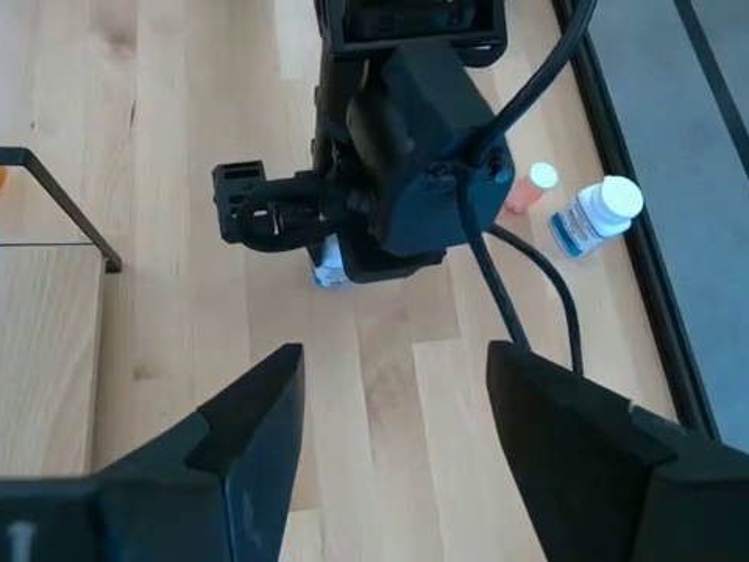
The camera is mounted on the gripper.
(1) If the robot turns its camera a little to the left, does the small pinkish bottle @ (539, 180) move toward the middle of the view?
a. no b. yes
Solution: a
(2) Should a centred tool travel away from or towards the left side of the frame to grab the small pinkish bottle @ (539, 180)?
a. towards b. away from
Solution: b
